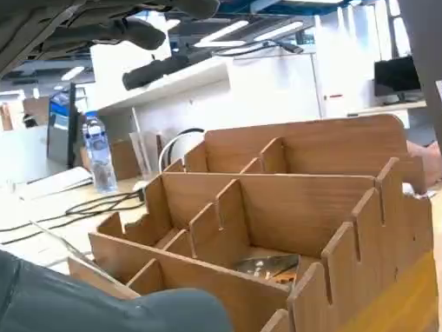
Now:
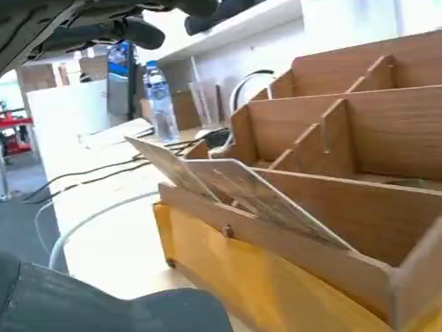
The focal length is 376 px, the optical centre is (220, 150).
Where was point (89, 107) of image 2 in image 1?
[28, 153]
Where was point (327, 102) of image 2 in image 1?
[224, 181]
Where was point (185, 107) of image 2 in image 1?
[125, 156]
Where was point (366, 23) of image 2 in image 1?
[287, 87]
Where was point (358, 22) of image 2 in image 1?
[279, 85]
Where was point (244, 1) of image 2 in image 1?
[180, 61]
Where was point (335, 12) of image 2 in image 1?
[257, 78]
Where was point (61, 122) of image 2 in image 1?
out of view
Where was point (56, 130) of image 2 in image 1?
out of view
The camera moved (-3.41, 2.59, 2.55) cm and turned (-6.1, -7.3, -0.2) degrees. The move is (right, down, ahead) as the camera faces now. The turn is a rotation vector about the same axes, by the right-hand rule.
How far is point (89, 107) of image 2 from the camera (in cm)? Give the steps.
Same point in image 1: (28, 153)
Lens distortion: small
Without the rotation = (28, 153) rotated by (6.1, 7.3, 0.2) degrees = (84, 113)
Parallax in y = 113 - 107 = 6 px, too small to triangulate
Depth by eye ≈ 151.7 cm
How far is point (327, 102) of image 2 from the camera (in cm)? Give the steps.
Same point in image 1: (224, 181)
Lens distortion: small
Without the rotation = (224, 181) rotated by (6.1, 7.3, 0.2) degrees = (272, 141)
Parallax in x = 272 - 327 = -55 px
Pixels from centre = 272 - 220 = 52 px
Depth = (focal length · move right - pixels from centre · move ahead) / parallax = (376 · (-3.41) - 52 · 2.55) / (-55) = (-1282.16 - 132.6) / (-55) = -1414.76 / (-55) = 25.7 cm
